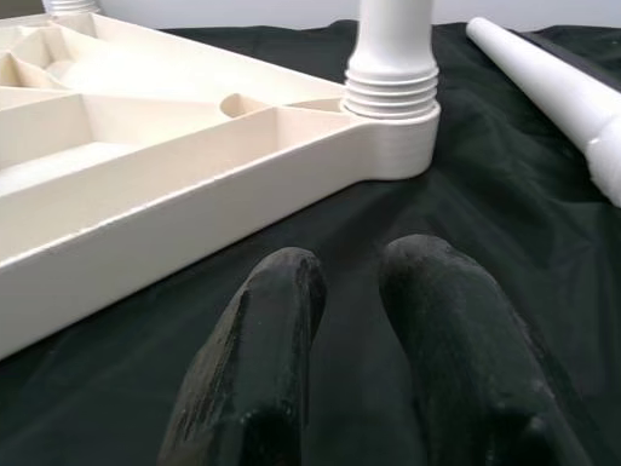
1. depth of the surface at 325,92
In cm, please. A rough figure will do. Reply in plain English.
It's roughly 28 centimetres from the lens.
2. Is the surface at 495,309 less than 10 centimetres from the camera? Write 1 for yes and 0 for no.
1
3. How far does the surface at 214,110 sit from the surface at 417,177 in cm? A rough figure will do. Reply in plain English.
approx 12 centimetres
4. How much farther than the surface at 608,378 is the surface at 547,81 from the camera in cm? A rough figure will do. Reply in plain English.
About 15 centimetres.
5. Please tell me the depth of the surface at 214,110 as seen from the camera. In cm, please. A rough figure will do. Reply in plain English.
About 28 centimetres from the camera.
